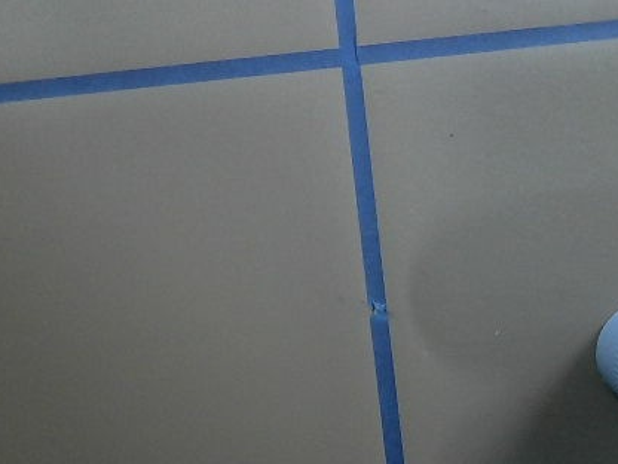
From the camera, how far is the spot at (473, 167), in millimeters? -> around 356 mm
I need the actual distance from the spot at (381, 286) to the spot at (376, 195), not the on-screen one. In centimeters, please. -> around 4.7 cm
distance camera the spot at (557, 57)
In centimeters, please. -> around 35.8 cm
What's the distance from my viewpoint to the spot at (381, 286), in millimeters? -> around 354 mm
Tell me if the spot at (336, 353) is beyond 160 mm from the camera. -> yes
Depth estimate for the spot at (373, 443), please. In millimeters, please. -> around 352 mm
